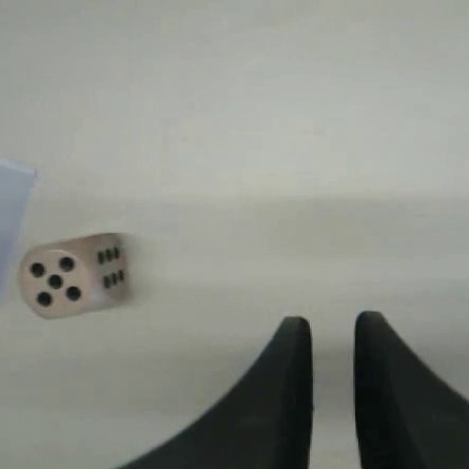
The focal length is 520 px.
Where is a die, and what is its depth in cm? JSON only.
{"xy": [75, 276], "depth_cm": 19.4}
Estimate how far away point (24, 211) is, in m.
0.222
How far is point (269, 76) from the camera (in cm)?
21.1
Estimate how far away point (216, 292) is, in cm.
22.0
